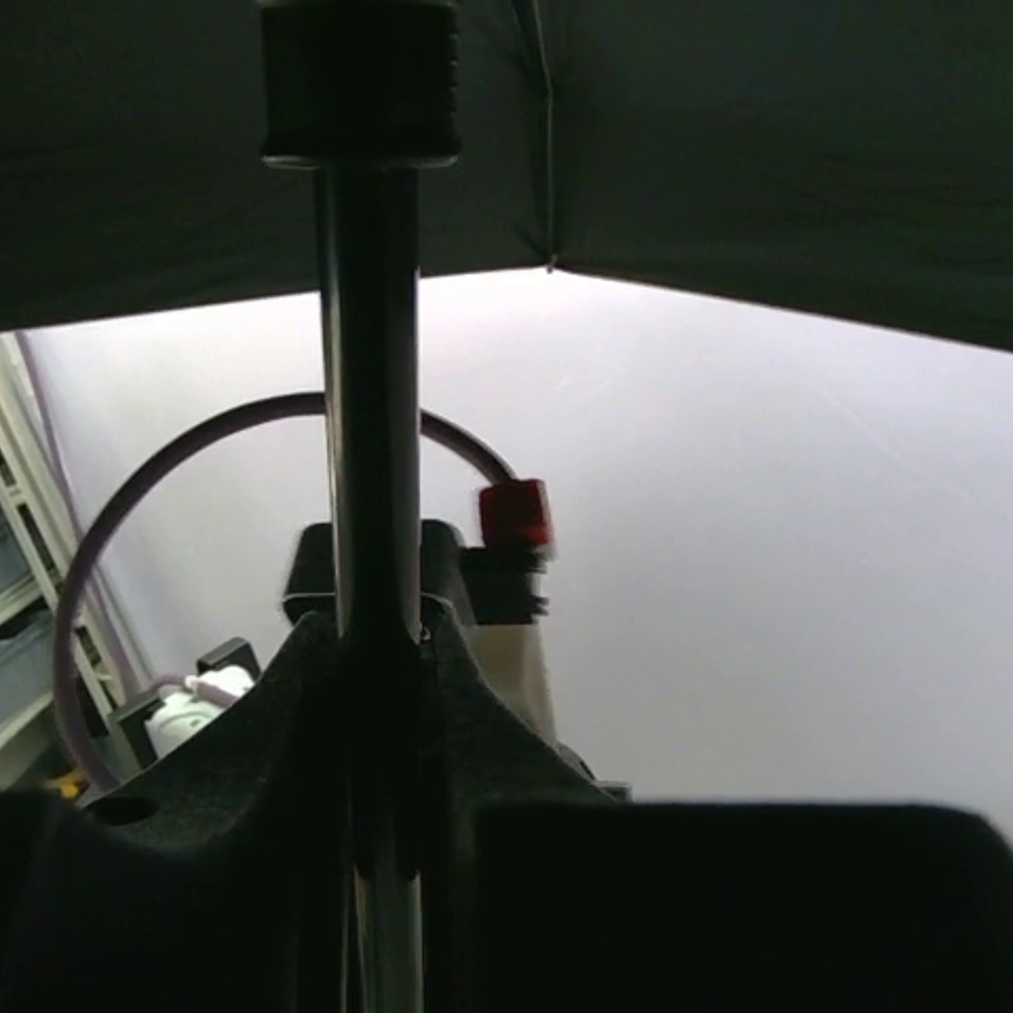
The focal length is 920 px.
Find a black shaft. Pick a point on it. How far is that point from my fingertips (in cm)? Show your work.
Where the fingertips would meet: at (388, 628), depth: about 14.9 cm
Black shaft: at (361, 195), depth: about 9.9 cm
Ahead = object depth - fingertip depth = 9.9 - 14.9 = -5.0 cm
Right of the fingertips: about -0.1 cm
Down from the fingertips: about -5.3 cm
Distance = sqrt(ahead^2 + right^2 + down^2) = sqrt((-5.0)^2 + (-0.1)^2 + (-5.3)^2) = 7.3 cm
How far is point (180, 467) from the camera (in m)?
0.796
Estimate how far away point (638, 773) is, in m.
0.827
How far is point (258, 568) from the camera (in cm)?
82.5
